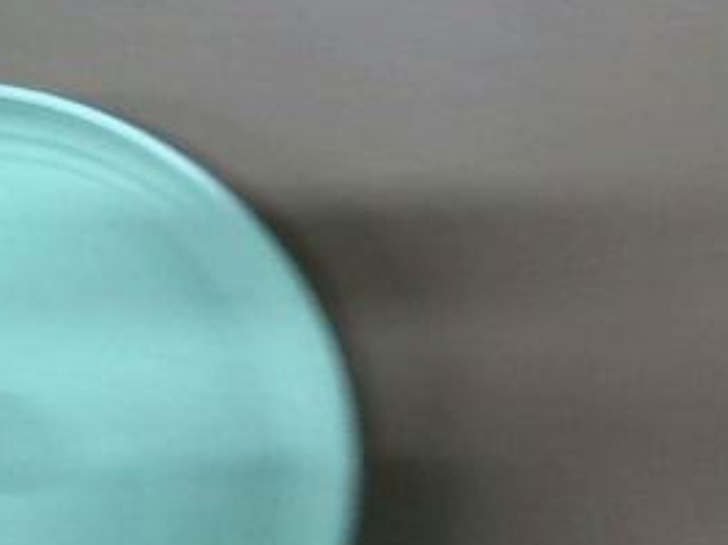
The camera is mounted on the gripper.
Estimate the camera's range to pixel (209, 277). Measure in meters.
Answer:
Pixel (209, 277) appears at a camera distance of 0.281m.
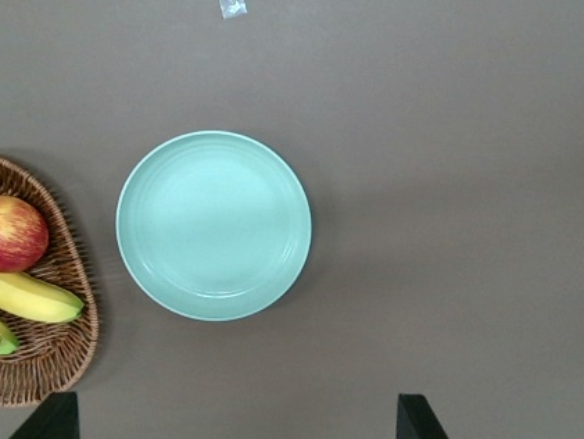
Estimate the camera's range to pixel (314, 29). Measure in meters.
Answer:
Pixel (314, 29) appears at a camera distance of 0.525m.
